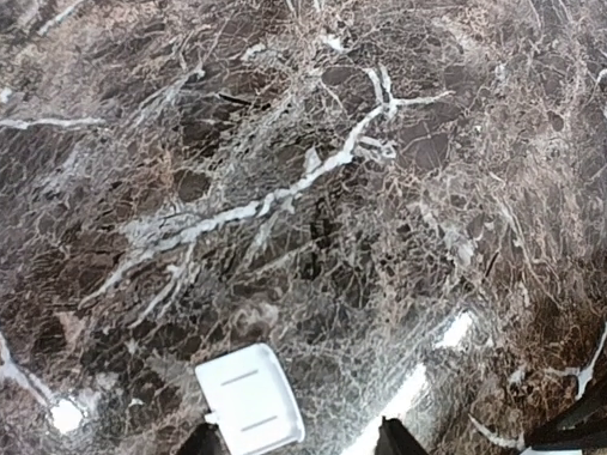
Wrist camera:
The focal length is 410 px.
[INFO] viewer distance to pixel column 390, row 176: 8.2 inches
[INFO] nearest pick (pixel column 560, row 190, pixel column 152, row 453): Pixel column 152, row 453
[INFO] pixel column 199, row 202 camera depth: 7.2 inches
[INFO] pixel column 390, row 176–pixel column 515, row 266 distance: 3.6 inches
[INFO] farther from camera (pixel column 200, row 242 vs pixel column 515, row 266): Pixel column 515, row 266
[INFO] straight-line distance pixel column 200, row 242 to pixel column 486, row 38: 9.2 inches
[INFO] distance pixel column 152, row 453 to pixel column 199, row 202: 4.6 inches
